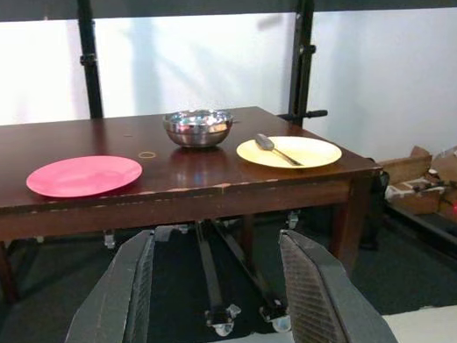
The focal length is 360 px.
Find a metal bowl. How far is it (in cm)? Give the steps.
Position in the image: (198, 128)
Edge pixels: (164, 128), (231, 128)
Size in pixels = 231 - 164 = 67 px
Real size: about 14.6 cm
Depth = focal length * real size / size in pixels = 360 * 14.6 / 67 = 78.4 cm
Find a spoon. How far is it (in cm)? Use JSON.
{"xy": [264, 142], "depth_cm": 75.1}
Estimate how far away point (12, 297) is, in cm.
124.4
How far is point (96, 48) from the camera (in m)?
1.477
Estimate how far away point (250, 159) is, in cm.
68.8
